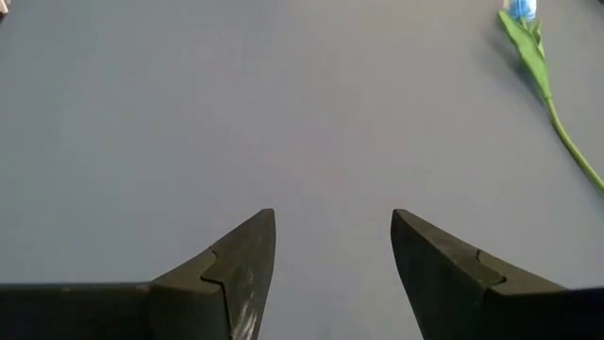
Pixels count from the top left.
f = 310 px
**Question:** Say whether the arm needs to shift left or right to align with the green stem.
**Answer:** Measured against the claw, the green stem lies right.

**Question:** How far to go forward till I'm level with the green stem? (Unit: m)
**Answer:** The forward offset of the green stem from the gripper's fingertips along the tool axis is 0.132 meters.

